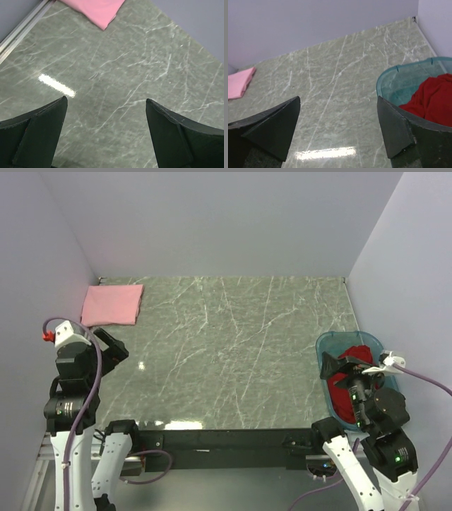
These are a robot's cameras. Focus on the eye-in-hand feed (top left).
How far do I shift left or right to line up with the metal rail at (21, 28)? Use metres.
Maybe 0.251 meters to the left.
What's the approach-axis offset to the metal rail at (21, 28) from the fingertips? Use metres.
0.279 meters from the fingertips.
